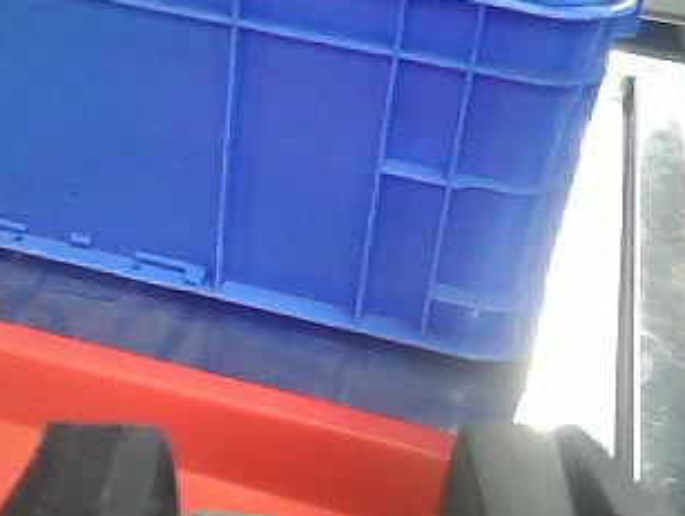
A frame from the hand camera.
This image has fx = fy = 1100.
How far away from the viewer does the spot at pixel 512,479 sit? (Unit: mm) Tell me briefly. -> About 109 millimeters from the camera.
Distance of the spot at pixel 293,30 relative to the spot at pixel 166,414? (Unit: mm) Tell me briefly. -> 151 millimeters
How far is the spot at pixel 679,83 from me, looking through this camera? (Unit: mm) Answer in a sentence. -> The depth is 728 millimeters.
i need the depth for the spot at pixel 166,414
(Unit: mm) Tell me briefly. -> Roughly 395 millimeters.
